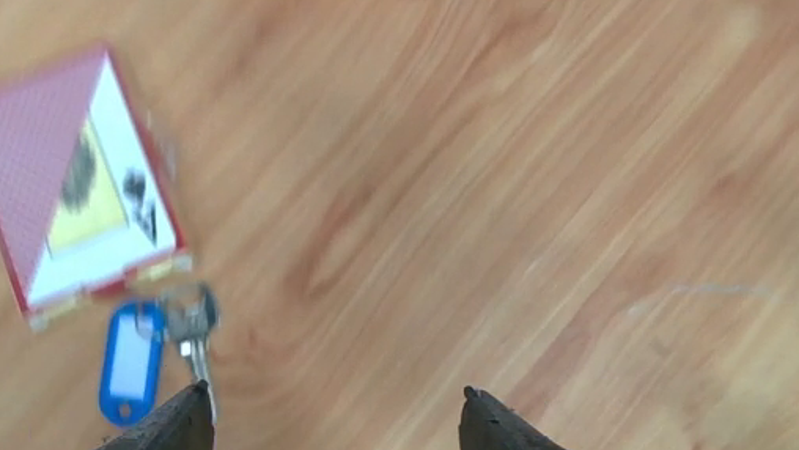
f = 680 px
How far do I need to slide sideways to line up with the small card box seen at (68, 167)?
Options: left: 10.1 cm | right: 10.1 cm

left: 10.1 cm

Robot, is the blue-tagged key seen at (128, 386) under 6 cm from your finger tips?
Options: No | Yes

No

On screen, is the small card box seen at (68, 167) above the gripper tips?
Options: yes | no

yes

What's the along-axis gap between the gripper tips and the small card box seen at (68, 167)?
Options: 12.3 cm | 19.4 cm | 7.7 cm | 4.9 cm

12.3 cm

